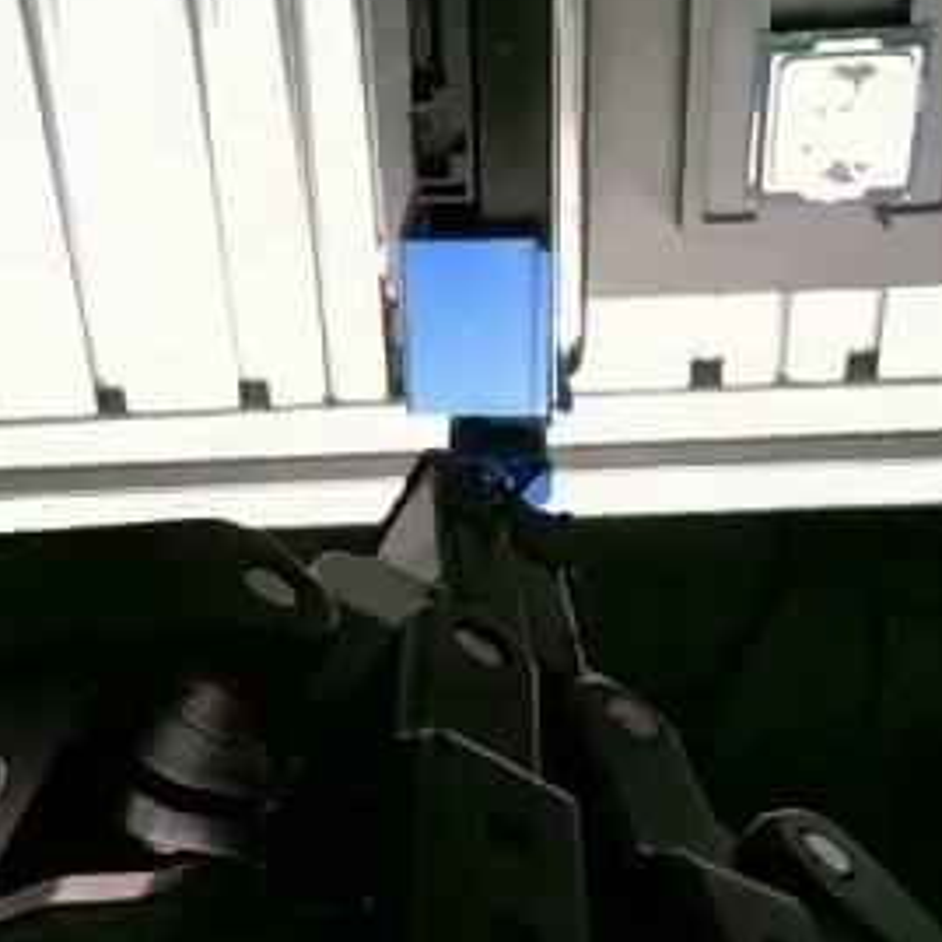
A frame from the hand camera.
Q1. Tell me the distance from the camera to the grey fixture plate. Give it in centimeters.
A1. 33.1 cm

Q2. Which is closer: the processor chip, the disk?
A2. the disk

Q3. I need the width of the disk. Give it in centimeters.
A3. 2.0 cm

